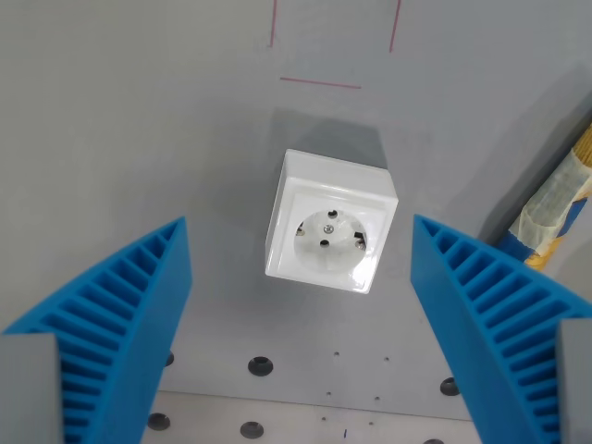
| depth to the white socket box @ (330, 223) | 31.9 centimetres |
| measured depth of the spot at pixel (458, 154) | 33.6 centimetres |
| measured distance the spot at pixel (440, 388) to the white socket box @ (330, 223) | 17.8 centimetres |
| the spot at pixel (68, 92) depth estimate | 31.8 centimetres |
